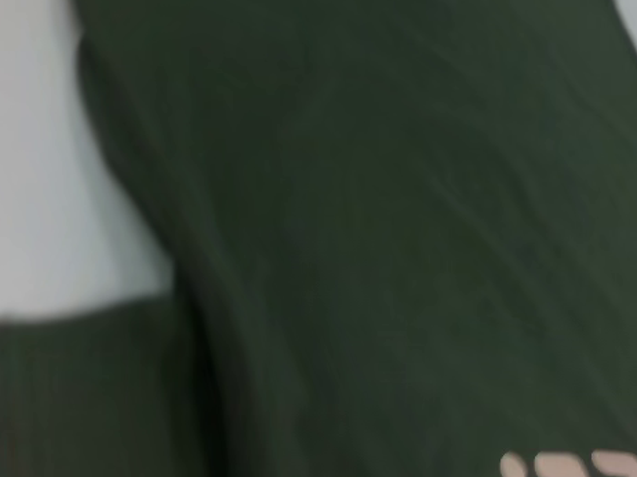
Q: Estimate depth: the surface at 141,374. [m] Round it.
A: 0.29 metres
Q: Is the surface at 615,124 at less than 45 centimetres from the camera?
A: no
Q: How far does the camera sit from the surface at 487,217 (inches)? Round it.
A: 18 inches
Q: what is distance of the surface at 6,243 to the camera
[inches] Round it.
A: 11 inches
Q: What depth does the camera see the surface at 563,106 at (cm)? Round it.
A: 60 centimetres
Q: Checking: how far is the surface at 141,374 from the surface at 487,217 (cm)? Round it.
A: 24 centimetres
